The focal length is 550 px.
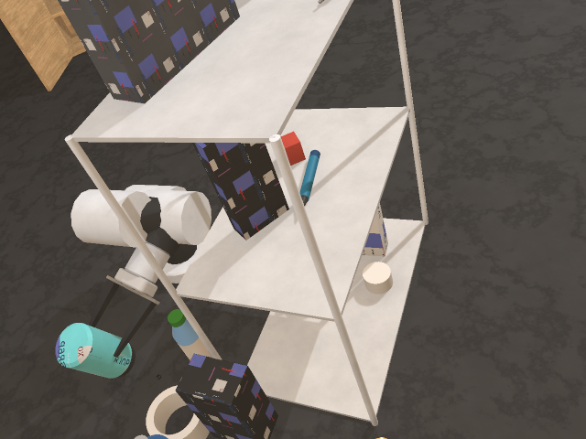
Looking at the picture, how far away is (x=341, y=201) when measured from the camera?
832 millimetres

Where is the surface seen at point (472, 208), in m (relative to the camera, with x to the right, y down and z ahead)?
(0.371, -0.022, 1.148)

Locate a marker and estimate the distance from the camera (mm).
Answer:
[309,176], 868 mm

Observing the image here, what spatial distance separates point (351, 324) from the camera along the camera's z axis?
40.14 inches

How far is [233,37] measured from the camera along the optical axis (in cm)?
65.7

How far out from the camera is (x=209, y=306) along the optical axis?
3.754 feet

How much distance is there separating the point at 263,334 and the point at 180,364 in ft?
0.571

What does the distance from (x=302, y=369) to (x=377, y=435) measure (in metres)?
0.175

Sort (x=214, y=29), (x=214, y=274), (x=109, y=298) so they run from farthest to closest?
(x=109, y=298)
(x=214, y=274)
(x=214, y=29)

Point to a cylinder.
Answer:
(377, 277)

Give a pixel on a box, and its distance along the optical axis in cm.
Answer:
[244, 184], 77.1 cm

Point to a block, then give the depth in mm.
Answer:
(293,148), 905 mm

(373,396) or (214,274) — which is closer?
(214,274)

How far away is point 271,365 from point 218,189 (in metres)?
0.391

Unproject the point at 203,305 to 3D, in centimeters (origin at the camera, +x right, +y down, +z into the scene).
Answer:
(-19.0, 18.4, 115.0)

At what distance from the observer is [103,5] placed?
52.9cm

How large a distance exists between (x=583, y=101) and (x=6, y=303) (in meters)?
1.458

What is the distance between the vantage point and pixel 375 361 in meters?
0.954

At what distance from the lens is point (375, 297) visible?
3.436ft

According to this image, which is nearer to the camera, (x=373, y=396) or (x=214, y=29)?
(x=214, y=29)

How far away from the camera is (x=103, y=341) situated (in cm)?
97.4
